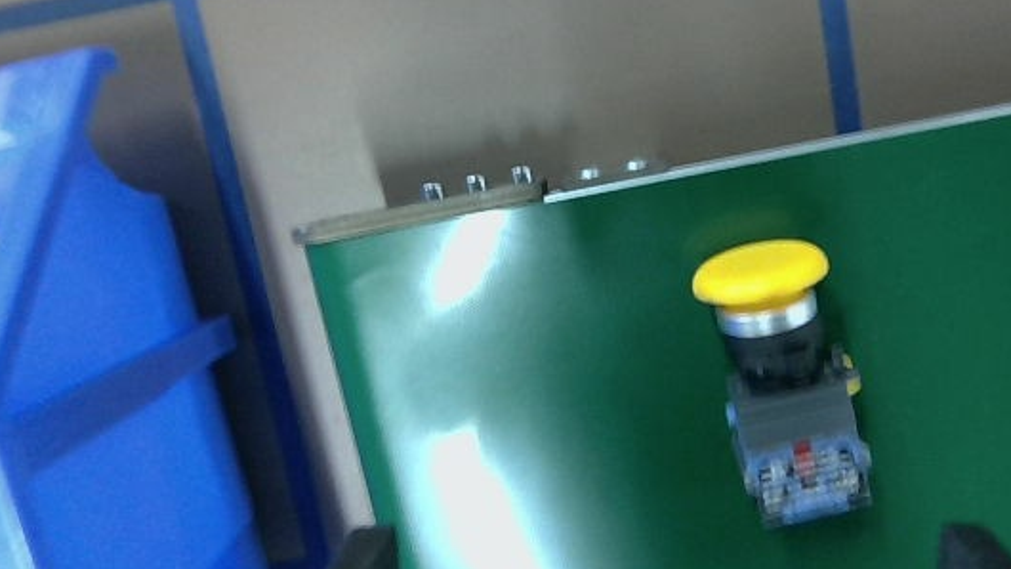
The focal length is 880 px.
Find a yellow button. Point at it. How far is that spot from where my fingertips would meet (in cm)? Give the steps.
Where the fingertips would meet: at (676, 542), depth ~ 16.0 cm
Yellow button: at (765, 273), depth ~ 26.7 cm
Forward = object depth - fingertip depth = 26.7 - 16.0 = 10.7 cm
Right of the fingertips ~ 3.5 cm
Down from the fingertips ~ -4.3 cm
Straight-line distance = sqrt(forward**2 + right**2 + down**2) = sqrt(10.7**2 + 3.5**2 + (-4.3)**2) = 12.1 cm
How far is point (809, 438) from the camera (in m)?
0.27
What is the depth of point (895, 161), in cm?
27.1
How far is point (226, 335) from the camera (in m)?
0.34
